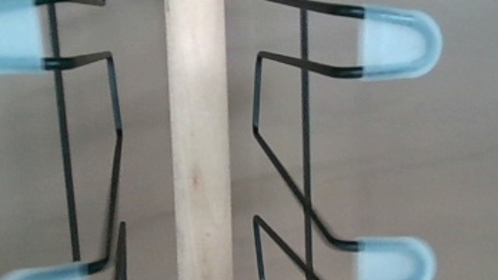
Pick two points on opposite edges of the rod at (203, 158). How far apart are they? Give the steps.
Actual size ≈ 1.3 cm
Opposite edges: (173, 160), (229, 157)
Size in the image = √((229 - 173)² + (160 - 157)²) = 56 px
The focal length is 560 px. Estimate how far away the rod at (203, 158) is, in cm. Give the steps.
Depth = focal length × actual size / size in the image = 560 × 1.3 / 56 = 13.0 cm
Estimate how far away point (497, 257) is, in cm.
41.7
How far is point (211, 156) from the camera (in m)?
0.13
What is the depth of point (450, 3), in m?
0.38
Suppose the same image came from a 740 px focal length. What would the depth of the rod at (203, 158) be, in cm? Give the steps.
Depth = focal length × actual size / size in the image = 740 × 1.3 / 56 = 17.2 cm
